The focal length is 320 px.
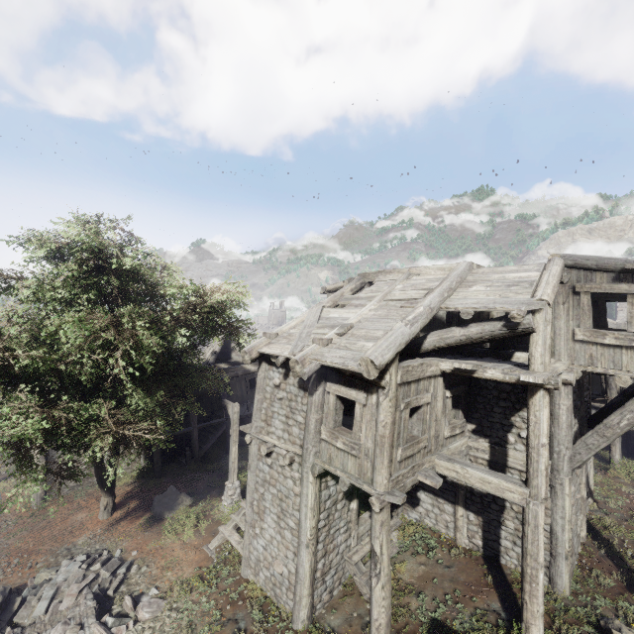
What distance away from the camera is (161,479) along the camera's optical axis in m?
17.9

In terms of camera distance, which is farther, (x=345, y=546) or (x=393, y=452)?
(x=345, y=546)

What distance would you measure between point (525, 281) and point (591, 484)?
945 cm

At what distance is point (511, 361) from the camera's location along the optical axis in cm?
941

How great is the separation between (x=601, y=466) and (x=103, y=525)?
2320 cm

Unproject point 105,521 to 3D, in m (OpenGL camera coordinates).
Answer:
(-9.81, -9.49, -14.71)

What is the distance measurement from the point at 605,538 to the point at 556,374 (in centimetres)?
753

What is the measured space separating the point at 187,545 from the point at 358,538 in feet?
23.4

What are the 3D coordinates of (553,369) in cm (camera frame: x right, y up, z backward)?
(565, -124, -757)

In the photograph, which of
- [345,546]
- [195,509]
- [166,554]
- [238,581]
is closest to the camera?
[345,546]

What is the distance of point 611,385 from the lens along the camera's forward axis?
14797mm

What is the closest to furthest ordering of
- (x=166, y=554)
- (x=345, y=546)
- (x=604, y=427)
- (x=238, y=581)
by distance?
(x=604, y=427) < (x=345, y=546) < (x=238, y=581) < (x=166, y=554)

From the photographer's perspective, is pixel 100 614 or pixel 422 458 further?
pixel 100 614

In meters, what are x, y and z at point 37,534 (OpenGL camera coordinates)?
(-12.62, -9.81, -14.30)

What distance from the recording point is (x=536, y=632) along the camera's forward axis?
7074mm

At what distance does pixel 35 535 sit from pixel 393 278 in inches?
763

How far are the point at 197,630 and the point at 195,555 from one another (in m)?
3.24

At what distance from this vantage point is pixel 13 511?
1642 centimetres

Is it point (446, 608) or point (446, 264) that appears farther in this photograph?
point (446, 264)

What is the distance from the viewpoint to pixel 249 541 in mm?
10500

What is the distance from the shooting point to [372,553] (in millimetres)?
7387

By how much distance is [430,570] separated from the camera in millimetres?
9742

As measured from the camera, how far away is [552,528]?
8758 mm
